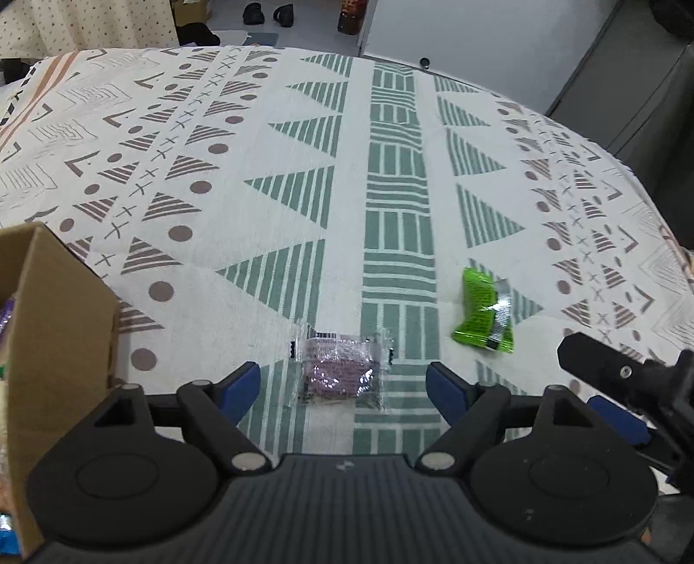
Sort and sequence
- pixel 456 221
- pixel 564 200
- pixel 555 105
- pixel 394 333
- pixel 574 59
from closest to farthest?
pixel 394 333, pixel 456 221, pixel 564 200, pixel 574 59, pixel 555 105

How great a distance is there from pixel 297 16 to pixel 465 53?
3.408 feet

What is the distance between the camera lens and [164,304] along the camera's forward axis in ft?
0.615

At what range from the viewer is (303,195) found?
24.6cm

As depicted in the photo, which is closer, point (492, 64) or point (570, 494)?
point (570, 494)

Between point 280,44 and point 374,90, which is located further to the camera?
point 280,44

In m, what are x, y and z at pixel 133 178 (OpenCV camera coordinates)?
(-0.187, -0.099, 0.233)

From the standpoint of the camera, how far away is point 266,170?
0.252m

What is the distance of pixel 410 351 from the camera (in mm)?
204

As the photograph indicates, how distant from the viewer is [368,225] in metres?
0.244

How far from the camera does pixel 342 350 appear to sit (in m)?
0.178

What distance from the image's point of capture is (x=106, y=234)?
20.2 cm

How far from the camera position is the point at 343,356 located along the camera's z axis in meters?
0.176

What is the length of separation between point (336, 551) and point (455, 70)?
60.76 inches

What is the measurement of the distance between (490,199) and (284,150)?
0.646 ft

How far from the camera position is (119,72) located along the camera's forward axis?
30.9 cm

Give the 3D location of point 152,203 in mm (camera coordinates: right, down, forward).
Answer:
(-151, -69, 219)

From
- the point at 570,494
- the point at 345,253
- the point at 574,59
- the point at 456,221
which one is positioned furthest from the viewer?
the point at 574,59

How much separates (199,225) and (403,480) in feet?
0.713

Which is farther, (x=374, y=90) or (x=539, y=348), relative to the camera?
(x=374, y=90)

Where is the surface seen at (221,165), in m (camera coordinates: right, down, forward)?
(-0.103, -0.105, 0.247)

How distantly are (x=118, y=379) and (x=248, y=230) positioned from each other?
0.137 m

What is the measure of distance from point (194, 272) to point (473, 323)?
189mm
